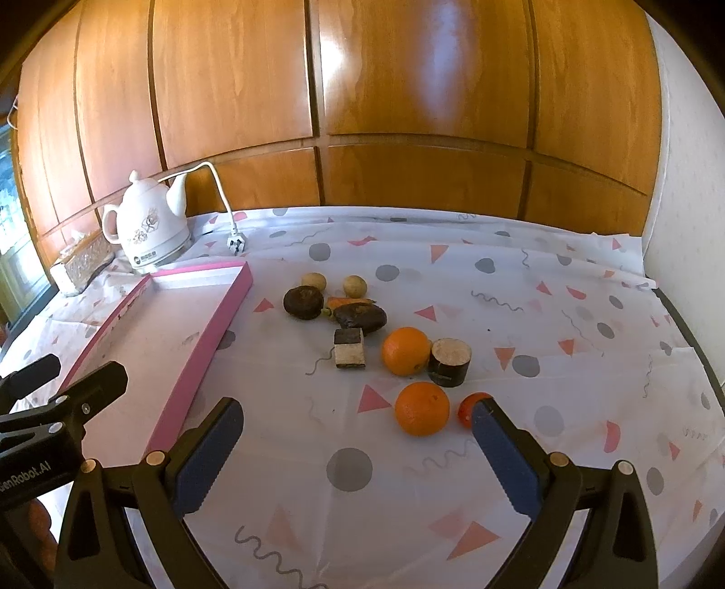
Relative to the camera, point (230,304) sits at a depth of 29 centimeters.
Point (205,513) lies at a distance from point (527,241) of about 56 centimeters.
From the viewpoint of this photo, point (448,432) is 19 centimeters away.
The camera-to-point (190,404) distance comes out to 20 centimeters.
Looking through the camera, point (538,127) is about 33 centimeters away.
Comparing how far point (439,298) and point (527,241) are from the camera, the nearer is point (439,298).
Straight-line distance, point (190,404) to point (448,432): 21 centimeters.
